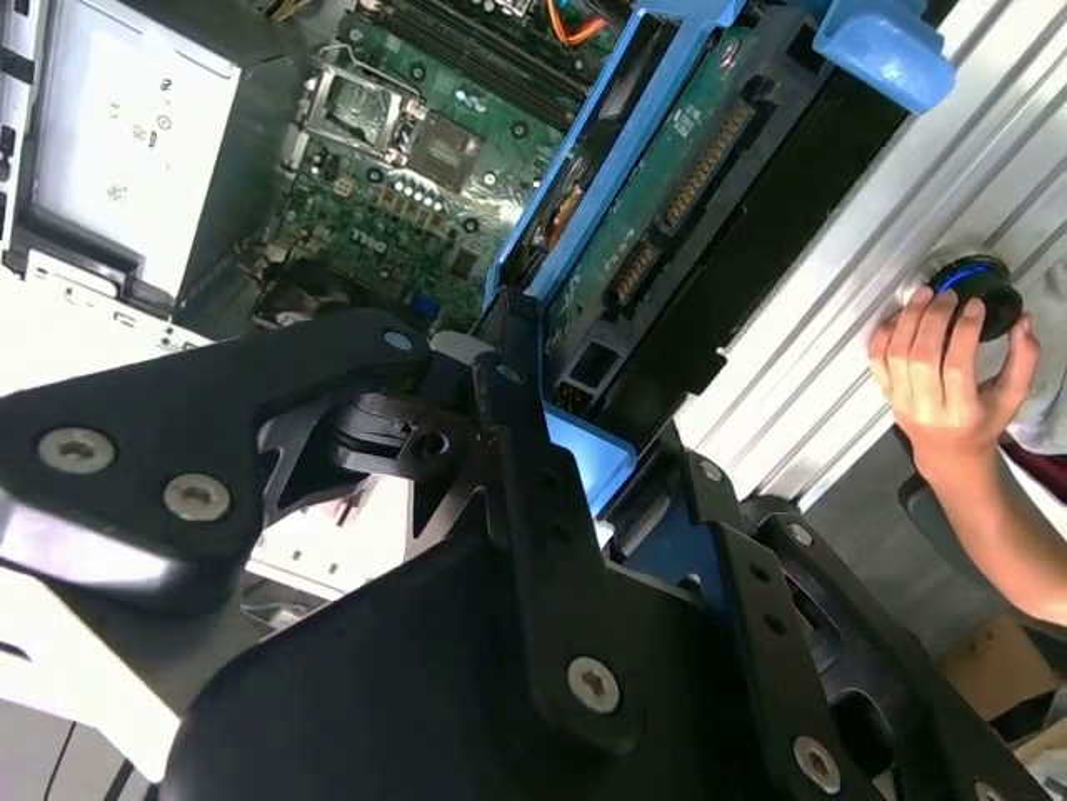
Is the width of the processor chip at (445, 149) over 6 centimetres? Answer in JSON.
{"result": false}
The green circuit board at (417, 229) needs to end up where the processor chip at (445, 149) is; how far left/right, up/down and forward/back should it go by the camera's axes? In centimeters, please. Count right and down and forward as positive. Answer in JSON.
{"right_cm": 2.4, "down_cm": -4.7, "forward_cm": -3.2}
